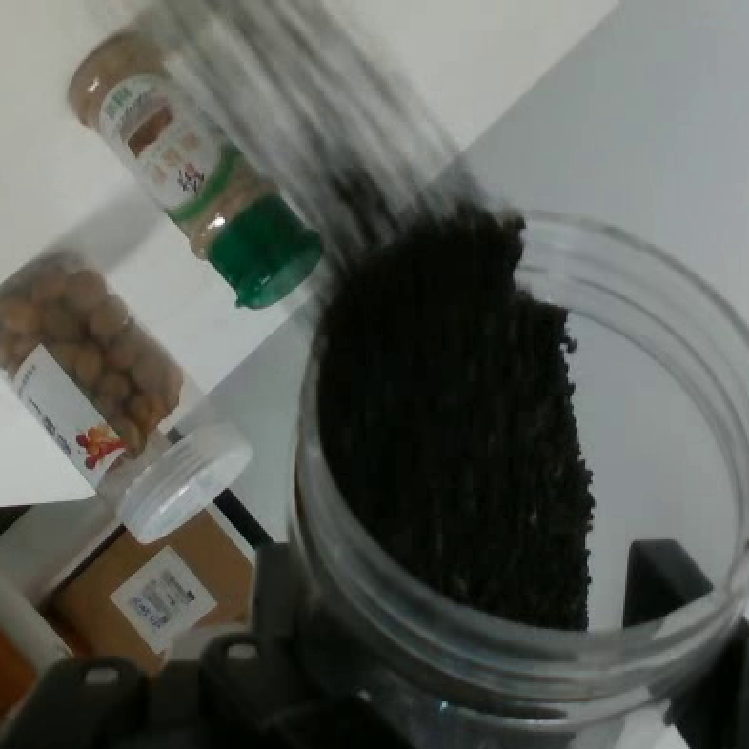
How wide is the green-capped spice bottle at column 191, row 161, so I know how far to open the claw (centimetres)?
approximately 3.1 centimetres
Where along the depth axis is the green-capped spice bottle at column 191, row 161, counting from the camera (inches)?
approximately 15.4 inches
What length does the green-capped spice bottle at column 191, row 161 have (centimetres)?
approximately 10.6 centimetres
